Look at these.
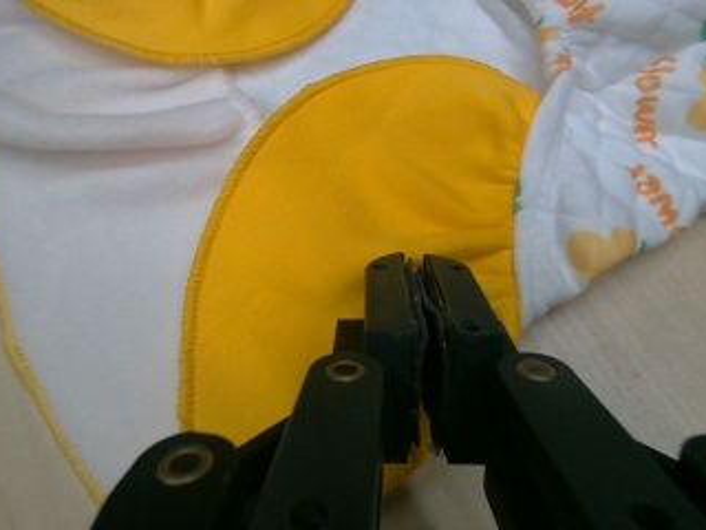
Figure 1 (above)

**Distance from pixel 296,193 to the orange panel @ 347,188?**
Around 1.1 cm.

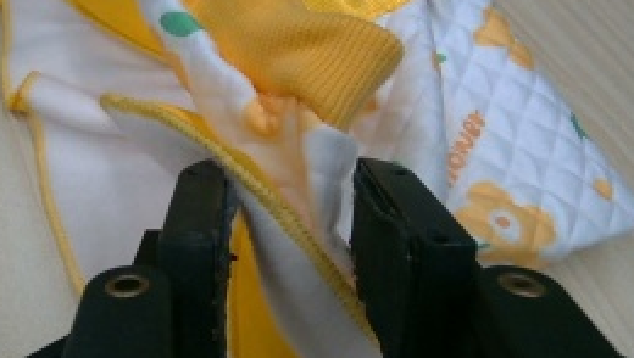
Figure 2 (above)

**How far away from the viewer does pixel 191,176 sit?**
Around 9.2 cm.

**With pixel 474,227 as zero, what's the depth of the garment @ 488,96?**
Around 2.5 cm.

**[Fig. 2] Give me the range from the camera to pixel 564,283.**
Around 18.1 cm.

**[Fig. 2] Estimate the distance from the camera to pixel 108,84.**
Around 18.2 cm.

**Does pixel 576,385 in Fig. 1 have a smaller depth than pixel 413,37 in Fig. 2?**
Yes.

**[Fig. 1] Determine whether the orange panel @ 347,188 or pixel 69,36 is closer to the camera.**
The orange panel @ 347,188.

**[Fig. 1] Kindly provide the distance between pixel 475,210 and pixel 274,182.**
Around 4.2 cm.

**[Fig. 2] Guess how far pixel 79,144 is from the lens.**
Around 17.2 cm.

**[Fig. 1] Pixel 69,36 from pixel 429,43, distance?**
Around 11.1 cm.

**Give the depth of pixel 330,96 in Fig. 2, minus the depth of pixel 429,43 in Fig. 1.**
-4.9 cm.

